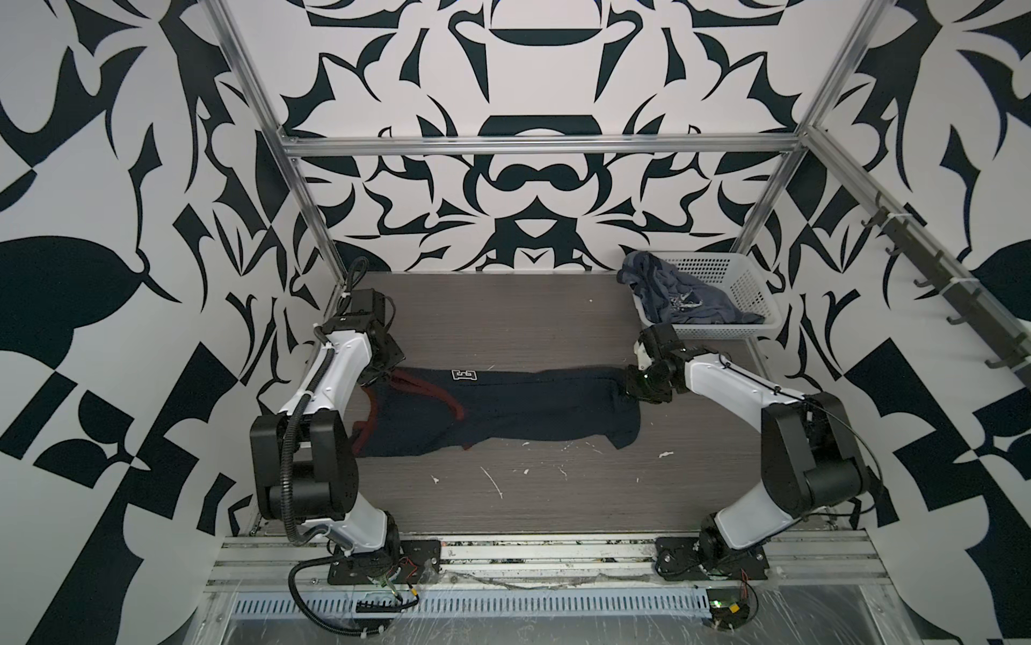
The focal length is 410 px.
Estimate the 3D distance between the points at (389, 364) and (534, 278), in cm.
59.0
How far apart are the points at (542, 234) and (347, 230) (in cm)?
55.7
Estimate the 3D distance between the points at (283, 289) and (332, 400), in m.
0.64
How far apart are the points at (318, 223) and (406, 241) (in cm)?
23.5
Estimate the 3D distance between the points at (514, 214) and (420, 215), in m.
0.26
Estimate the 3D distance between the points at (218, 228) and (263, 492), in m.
0.56
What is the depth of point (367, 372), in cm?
79.9
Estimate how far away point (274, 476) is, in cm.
45.0
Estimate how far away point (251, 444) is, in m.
0.45
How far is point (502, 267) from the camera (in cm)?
126.8
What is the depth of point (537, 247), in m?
1.20
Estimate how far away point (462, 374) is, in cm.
100.2
